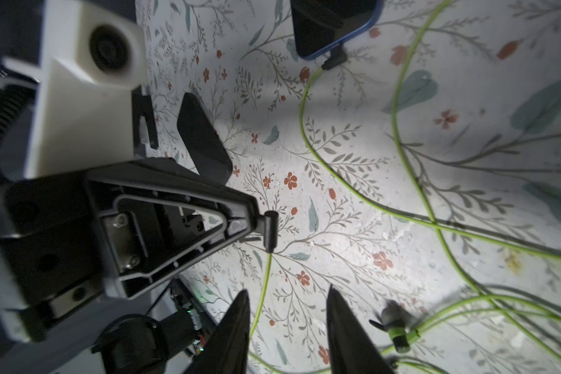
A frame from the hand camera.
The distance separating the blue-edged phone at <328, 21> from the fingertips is 7.1 inches.
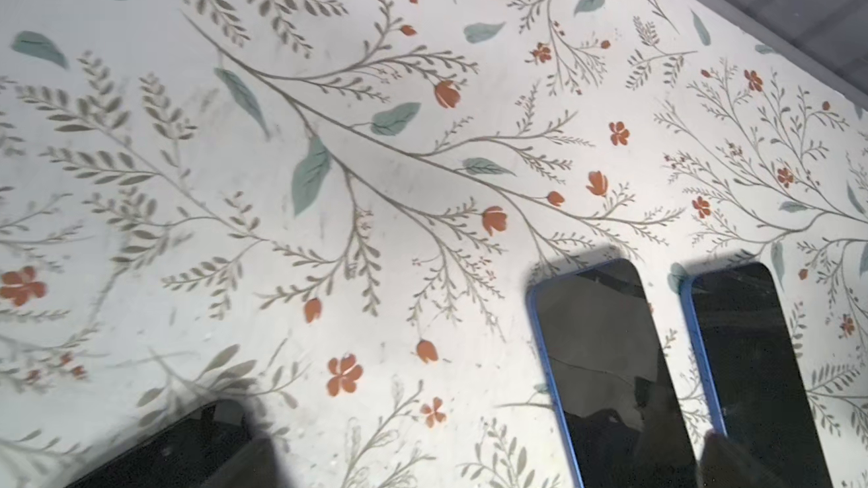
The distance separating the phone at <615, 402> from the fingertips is 6.4 inches.
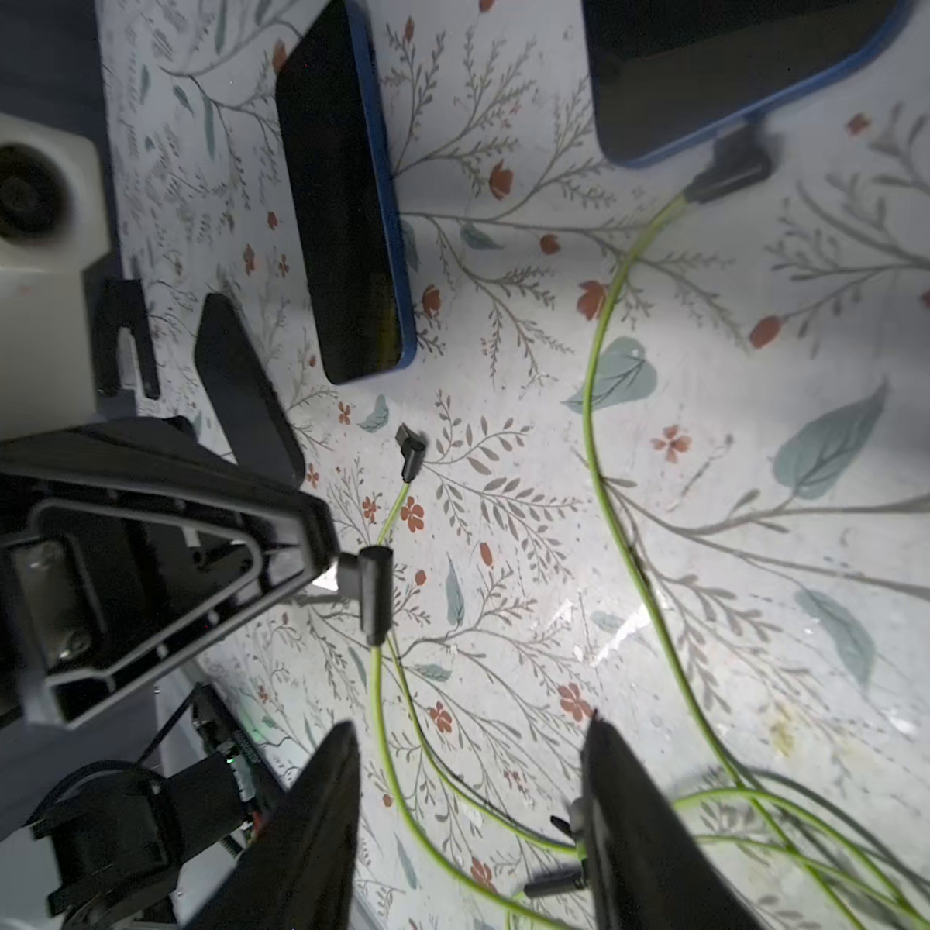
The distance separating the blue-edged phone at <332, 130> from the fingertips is 9.4 inches.
